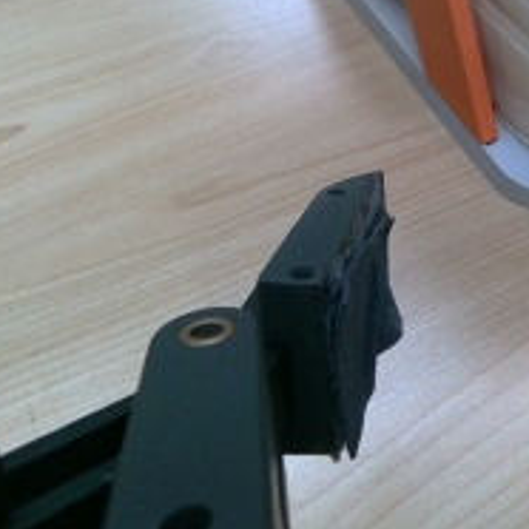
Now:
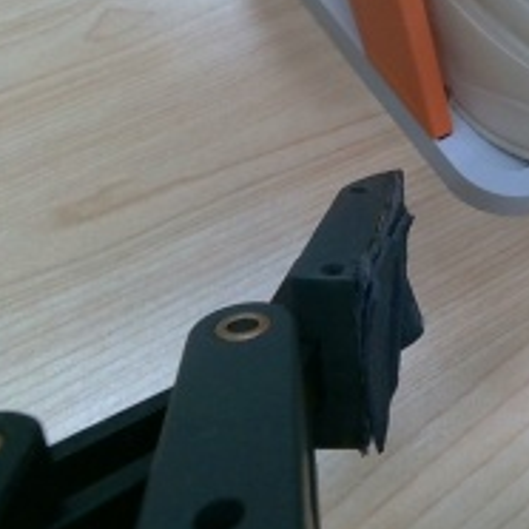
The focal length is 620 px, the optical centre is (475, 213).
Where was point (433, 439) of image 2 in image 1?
[477, 392]
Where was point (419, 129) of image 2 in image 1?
[469, 136]
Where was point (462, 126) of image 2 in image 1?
[506, 134]
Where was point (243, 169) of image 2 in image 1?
[323, 168]
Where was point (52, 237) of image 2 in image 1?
[172, 217]
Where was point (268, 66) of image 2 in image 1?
[345, 87]
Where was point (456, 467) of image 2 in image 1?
[496, 417]
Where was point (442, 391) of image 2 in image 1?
[485, 353]
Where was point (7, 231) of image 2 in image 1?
[138, 211]
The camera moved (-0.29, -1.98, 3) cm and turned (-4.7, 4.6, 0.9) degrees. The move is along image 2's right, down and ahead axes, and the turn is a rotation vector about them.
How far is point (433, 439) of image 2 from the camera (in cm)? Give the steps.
Match in image 1: (477, 392)
Lens distortion: small
Without the rotation = (477, 392) rotated by (4.7, -4.6, -0.9) degrees = (430, 339)
Parallax in y = 339 - 439 = -100 px
Pixels from centre = 339 - 213 = 126 px
Depth = (focal length * move down - pixels from centre * move ahead) / parallax = (620 * (-1.98) - 126 * 3) / (-100) = (-1227.6 - 378) / (-100) = -1605.6 / (-100) = 16.1 cm
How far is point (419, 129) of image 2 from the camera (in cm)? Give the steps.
Match in image 1: (469, 136)
Lens distortion: small
Without the rotation = (469, 136) rotated by (4.7, -4.6, -0.9) degrees = (417, 84)
Parallax in y = 84 - 129 = -45 px
Pixels from centre = 84 - 213 = -129 px
Depth = (focal length * move down - pixels from centre * move ahead) / parallax = (620 * (-1.98) - (-129) * 3) / (-45) = (-1227.6 - (-387)) / (-45) = -840.6 / (-45) = 18.7 cm
